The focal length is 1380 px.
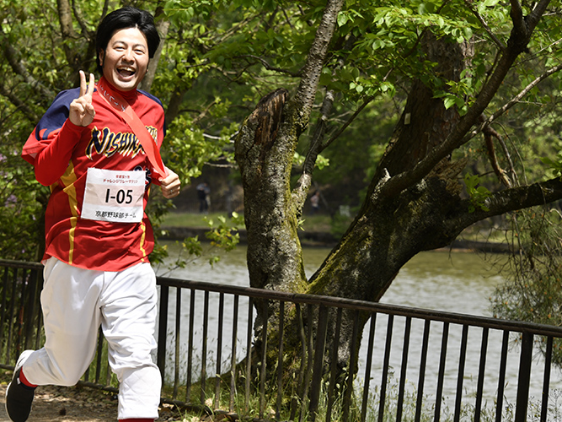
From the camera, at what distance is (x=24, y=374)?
24.1 feet

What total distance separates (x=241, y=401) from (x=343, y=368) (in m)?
1.15

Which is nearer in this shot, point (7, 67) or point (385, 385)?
point (385, 385)

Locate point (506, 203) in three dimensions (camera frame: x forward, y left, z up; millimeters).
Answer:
(10739, -1755, 56)

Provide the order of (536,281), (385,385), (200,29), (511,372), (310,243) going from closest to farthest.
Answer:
(385,385) → (536,281) → (200,29) → (511,372) → (310,243)

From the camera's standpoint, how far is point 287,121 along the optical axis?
33.9 ft

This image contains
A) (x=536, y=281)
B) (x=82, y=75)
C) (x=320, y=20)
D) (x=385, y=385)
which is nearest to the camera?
(x=82, y=75)

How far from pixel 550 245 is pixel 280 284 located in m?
4.59

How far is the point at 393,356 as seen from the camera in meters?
25.4

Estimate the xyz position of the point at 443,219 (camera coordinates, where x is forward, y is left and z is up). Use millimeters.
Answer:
(11340, -1335, -73)

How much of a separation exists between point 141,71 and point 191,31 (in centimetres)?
1113

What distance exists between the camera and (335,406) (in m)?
9.51

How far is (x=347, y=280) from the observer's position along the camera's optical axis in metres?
11.0

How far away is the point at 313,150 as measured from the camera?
11.3m

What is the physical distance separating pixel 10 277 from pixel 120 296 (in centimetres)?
1121

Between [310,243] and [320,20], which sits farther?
[310,243]

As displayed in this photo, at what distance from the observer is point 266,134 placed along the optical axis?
33.6 feet

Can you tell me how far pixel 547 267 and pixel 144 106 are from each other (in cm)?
746

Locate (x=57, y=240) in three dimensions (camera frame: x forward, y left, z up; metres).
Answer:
(6.84, 1.11, -0.14)

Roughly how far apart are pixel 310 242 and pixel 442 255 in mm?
11782

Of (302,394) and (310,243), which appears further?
(310,243)

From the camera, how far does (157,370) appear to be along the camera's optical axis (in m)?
6.72

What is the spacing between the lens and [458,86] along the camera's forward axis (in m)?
9.68
